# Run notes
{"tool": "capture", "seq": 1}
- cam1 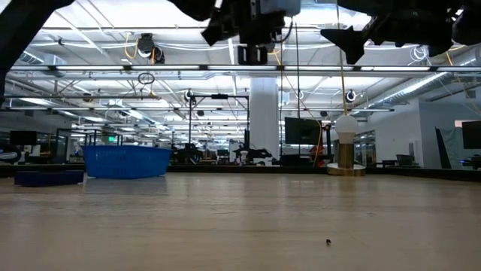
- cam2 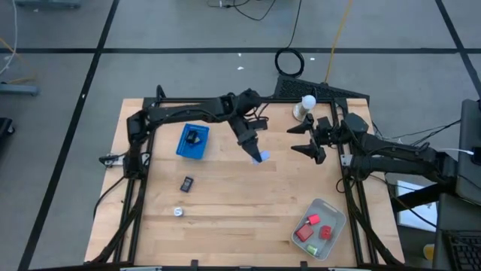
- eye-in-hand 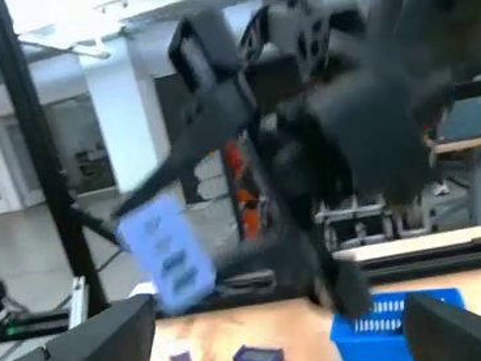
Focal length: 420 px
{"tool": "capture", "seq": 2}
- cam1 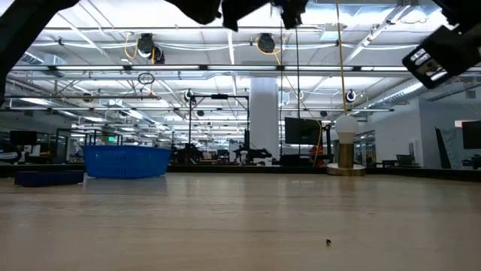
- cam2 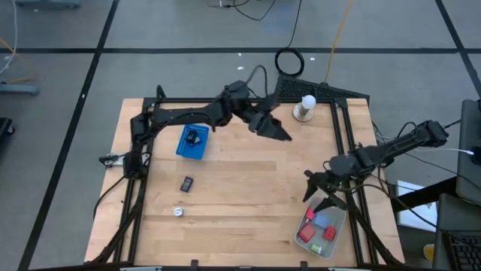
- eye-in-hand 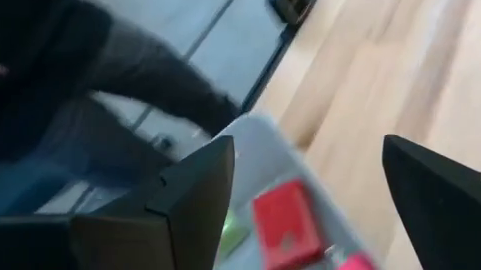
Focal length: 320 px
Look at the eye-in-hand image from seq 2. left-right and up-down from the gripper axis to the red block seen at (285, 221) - 0.1 in left / 4.5 in down
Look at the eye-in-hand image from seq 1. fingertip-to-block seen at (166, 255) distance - 3.7 in
